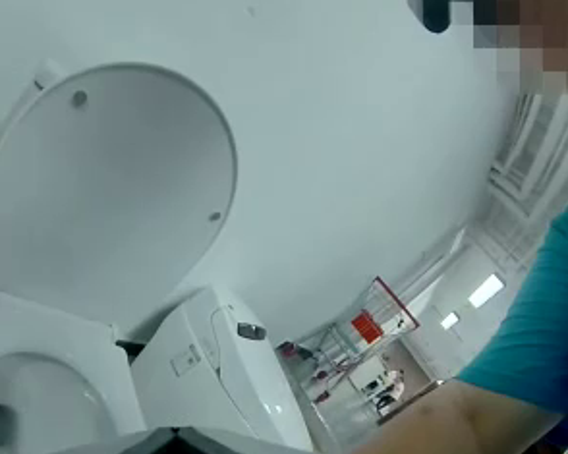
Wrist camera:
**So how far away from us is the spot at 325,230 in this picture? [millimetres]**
Approximately 1325 millimetres.

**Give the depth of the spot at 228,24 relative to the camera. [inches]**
The depth is 21.9 inches.

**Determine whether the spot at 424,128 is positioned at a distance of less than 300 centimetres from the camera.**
yes

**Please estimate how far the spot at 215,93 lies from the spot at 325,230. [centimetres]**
I get 82.5 centimetres.

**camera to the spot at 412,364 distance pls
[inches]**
That's 226.8 inches.

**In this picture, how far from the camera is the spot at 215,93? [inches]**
Close to 24.7 inches.

